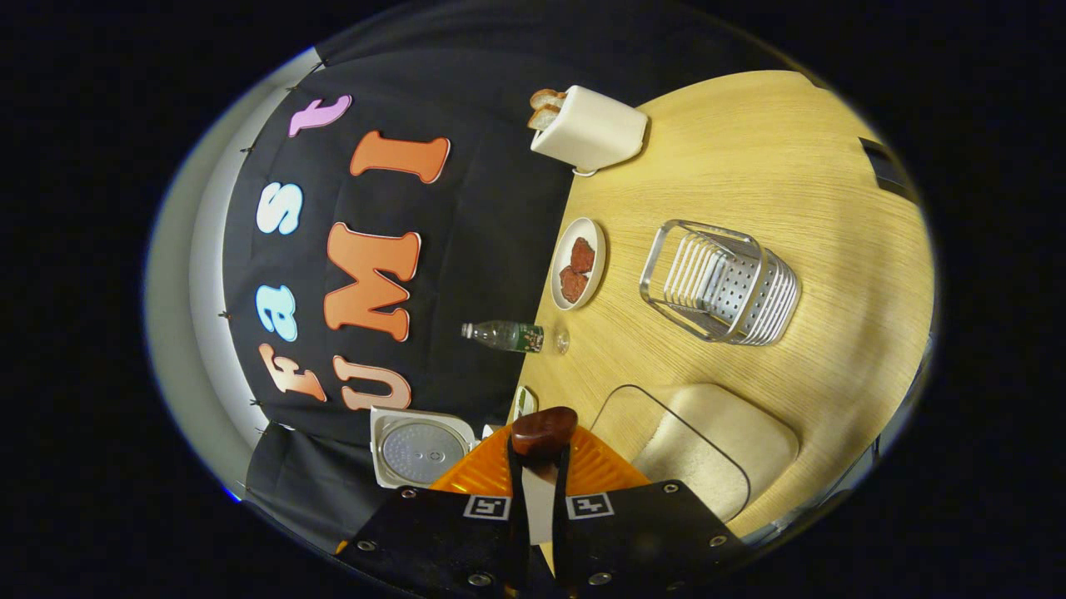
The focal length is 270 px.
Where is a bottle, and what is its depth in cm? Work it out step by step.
Location: (505, 337)
Edges: (461, 330), (543, 340)
Size in the image = sqrt((543 - 461)^2 + (340 - 330)^2) = 83 px
True size: about 16.0 cm
Depth = focal length * true size / size in the image = 270 * 16.0 / 83 = 52.0 cm
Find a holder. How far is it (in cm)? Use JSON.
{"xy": [724, 284], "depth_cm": 21.0}
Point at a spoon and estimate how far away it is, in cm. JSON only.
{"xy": [544, 432], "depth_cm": 9.8}
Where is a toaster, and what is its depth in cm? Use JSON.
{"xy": [594, 129], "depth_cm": 31.8}
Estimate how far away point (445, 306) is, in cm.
77.3
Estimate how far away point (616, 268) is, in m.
0.424
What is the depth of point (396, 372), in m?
0.813
